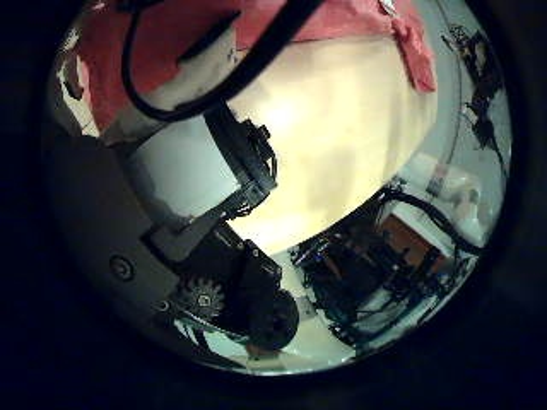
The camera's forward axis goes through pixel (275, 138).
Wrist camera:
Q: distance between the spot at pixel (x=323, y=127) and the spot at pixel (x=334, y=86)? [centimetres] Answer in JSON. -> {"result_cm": 3.8}
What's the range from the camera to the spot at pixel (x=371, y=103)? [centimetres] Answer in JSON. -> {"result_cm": 12.4}
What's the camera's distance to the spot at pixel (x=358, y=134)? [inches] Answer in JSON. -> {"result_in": 5.1}
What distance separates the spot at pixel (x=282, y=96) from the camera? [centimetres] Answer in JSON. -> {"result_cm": 9.2}
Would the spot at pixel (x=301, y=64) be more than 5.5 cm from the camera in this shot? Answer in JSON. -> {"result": true}
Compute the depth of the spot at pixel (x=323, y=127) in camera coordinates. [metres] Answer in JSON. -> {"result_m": 0.111}
